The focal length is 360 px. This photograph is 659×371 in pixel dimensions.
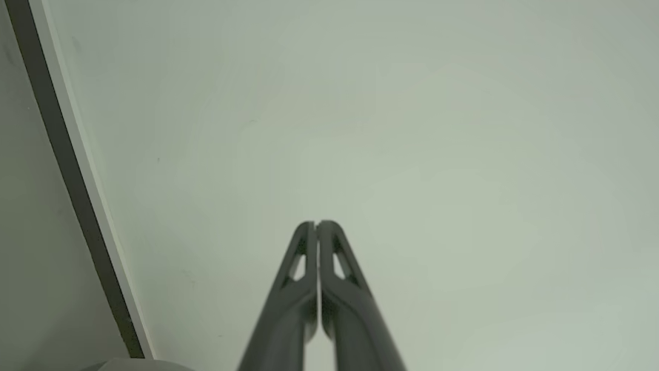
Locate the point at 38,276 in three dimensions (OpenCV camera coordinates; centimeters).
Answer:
(-51.9, 16.2, 59.5)

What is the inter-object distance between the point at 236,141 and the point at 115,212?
304 mm

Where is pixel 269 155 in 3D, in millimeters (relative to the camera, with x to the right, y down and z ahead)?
(-109, -53, 655)

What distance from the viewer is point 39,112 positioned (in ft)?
1.975

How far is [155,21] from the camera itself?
1.813 feet

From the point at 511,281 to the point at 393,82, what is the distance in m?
0.507

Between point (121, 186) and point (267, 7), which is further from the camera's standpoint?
point (121, 186)

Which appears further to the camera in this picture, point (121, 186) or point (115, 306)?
point (115, 306)

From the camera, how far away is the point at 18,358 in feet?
1.768

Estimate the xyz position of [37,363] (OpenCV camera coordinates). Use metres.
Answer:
(-0.520, 0.316, 0.580)

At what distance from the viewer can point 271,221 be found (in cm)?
71.4

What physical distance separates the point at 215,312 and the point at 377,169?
507 millimetres

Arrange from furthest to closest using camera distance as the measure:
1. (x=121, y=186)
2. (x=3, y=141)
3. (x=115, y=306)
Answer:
(x=115, y=306), (x=121, y=186), (x=3, y=141)

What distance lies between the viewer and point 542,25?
571 millimetres

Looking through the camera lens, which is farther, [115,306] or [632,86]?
[115,306]

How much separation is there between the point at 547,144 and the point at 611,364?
67.8 cm

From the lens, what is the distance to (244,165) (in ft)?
2.170

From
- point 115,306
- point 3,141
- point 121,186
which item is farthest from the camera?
point 115,306

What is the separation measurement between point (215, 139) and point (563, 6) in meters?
0.591

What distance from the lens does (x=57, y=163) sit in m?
0.644

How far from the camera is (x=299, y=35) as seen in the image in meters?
0.569

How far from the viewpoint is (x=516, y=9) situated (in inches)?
22.12

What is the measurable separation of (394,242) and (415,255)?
0.057m
